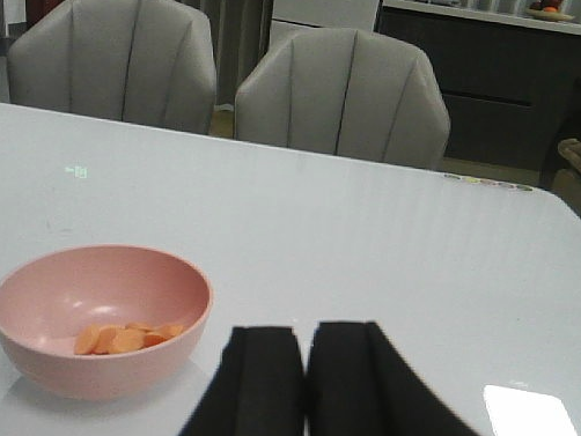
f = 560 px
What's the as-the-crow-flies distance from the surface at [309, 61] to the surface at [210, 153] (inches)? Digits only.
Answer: 19.5
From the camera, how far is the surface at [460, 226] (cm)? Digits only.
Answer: 70.5
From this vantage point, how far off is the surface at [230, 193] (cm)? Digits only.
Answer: 71.1
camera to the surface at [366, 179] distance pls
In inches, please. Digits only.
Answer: 32.4
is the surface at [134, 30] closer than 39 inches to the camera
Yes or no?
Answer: no
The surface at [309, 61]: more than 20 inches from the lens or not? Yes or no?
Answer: yes
